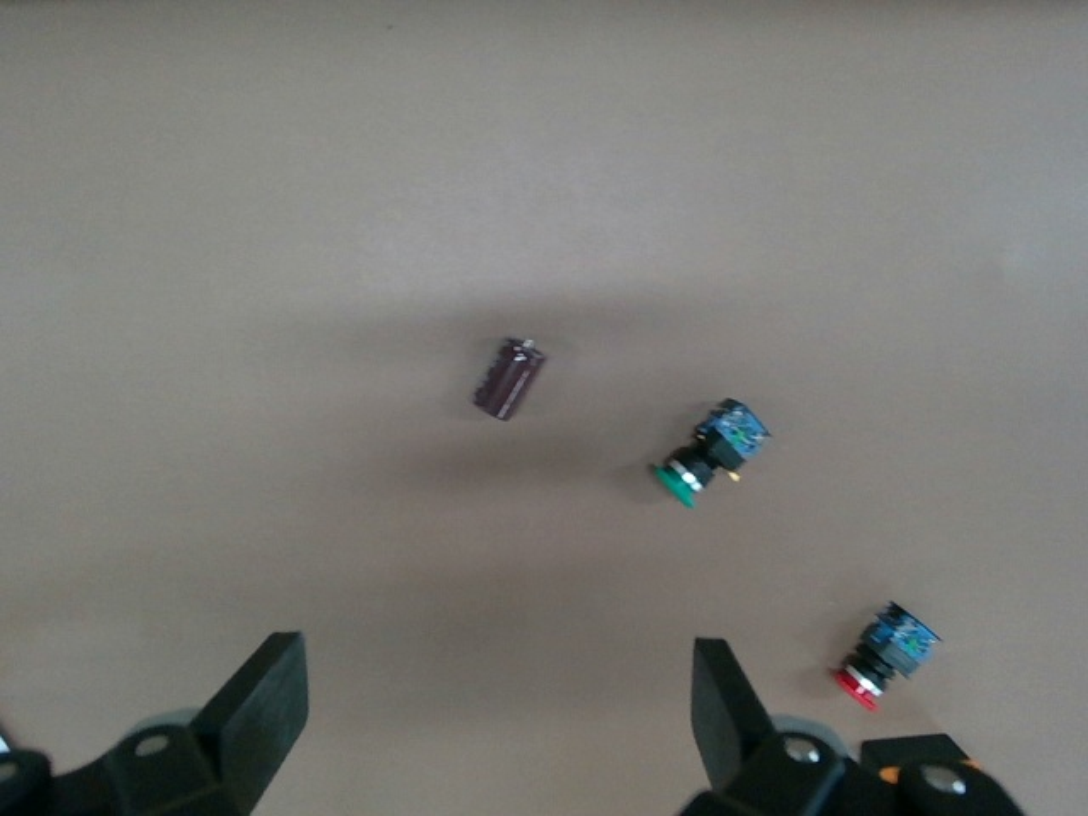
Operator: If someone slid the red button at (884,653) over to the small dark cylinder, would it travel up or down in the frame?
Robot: Up
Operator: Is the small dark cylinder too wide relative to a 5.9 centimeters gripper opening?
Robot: No
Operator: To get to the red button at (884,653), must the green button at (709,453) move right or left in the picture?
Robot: Right
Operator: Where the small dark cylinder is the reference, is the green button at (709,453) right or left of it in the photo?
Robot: Right
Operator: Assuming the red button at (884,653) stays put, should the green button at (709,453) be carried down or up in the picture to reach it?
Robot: Down
